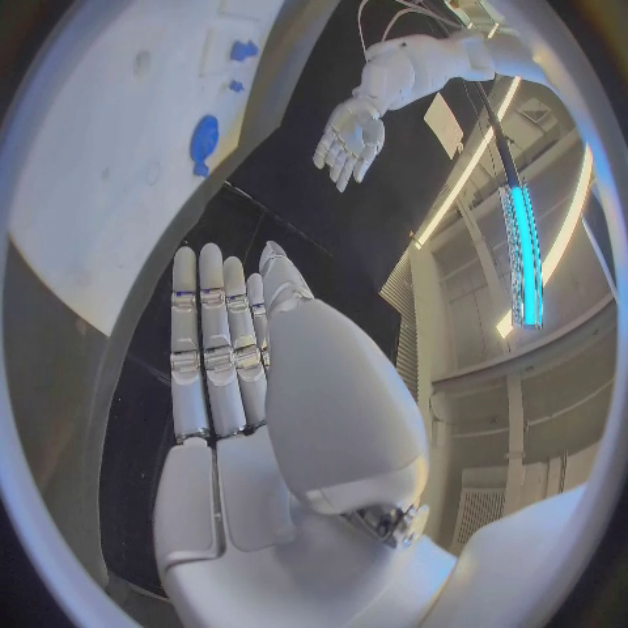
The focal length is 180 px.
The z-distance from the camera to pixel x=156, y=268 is 22.3 centimeters.
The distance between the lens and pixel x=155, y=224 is 17.7 centimeters.
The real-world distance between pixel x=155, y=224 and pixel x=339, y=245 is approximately 99.6 centimeters.
